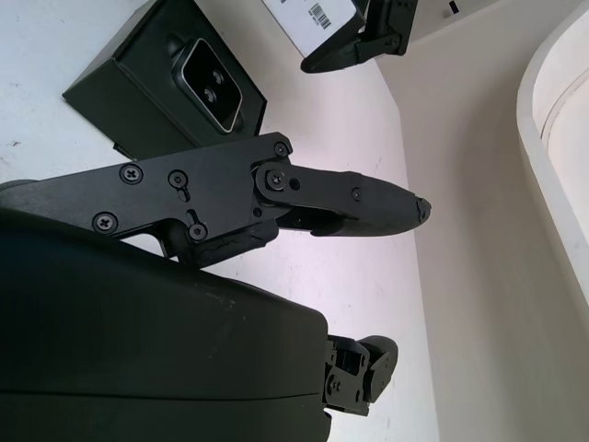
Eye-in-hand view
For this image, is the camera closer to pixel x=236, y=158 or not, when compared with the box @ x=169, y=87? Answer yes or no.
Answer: Yes.
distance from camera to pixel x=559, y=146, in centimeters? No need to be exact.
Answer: Around 57 cm.
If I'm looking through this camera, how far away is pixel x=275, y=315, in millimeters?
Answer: Maybe 77 mm.
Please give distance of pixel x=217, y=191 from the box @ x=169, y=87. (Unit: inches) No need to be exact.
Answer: I'd say 4 in.
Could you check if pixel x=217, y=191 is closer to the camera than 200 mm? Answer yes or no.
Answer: Yes.
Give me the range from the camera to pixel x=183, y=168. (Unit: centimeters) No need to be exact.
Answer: Roughly 7 cm from the viewpoint.
